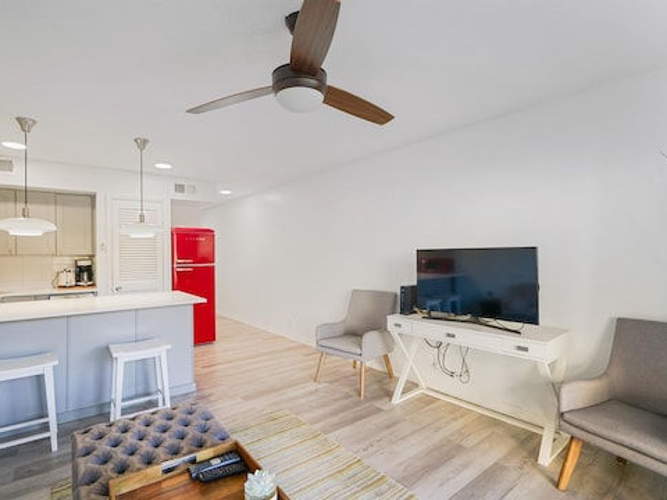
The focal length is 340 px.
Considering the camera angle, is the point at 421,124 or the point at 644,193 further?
the point at 421,124

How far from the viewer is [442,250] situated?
10.2ft

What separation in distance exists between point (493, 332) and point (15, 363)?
3484mm

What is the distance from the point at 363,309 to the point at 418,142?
1.92 meters

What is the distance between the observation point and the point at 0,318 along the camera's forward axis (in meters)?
2.37

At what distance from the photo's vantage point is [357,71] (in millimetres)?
2207

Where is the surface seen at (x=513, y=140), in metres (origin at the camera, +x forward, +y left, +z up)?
(3.01, -1.50, 0.92)

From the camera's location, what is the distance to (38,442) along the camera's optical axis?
2.42 metres

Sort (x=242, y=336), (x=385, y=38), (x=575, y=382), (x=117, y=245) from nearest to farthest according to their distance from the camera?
(x=385, y=38) < (x=575, y=382) < (x=117, y=245) < (x=242, y=336)

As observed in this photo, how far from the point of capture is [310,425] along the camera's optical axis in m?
2.75

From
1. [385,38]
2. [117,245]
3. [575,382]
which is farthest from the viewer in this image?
[117,245]

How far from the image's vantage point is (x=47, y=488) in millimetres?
1924

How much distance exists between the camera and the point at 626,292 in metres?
2.50

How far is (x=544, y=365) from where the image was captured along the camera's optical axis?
246 centimetres

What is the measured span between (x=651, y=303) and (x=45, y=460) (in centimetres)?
418

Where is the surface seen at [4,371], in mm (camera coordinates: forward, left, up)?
(2137, 2213, -817)

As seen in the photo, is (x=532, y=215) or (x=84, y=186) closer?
(x=532, y=215)

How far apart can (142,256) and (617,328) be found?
16.8 feet

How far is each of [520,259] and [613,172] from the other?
836 millimetres

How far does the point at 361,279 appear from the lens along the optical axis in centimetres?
427

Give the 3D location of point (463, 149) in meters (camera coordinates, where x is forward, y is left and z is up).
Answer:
(3.32, -1.20, 0.95)

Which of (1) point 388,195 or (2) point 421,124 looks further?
(1) point 388,195

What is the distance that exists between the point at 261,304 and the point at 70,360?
3421mm
